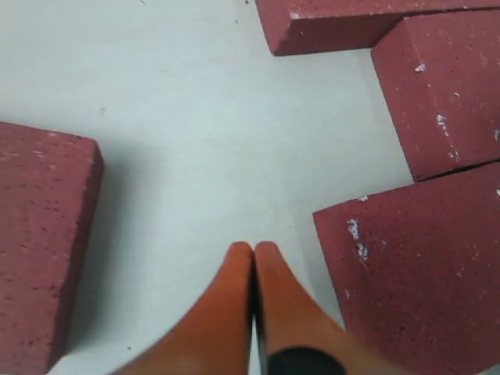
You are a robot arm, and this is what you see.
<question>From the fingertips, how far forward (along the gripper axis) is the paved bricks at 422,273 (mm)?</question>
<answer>103 mm</answer>
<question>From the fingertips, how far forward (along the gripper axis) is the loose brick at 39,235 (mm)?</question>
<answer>69 mm</answer>
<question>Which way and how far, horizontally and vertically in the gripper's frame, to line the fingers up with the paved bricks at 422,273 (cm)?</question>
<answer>right: 10.6 cm and down: 7.4 cm</answer>
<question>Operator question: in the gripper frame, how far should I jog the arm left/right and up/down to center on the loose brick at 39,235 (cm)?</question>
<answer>left: 10.6 cm and down: 2.7 cm</answer>
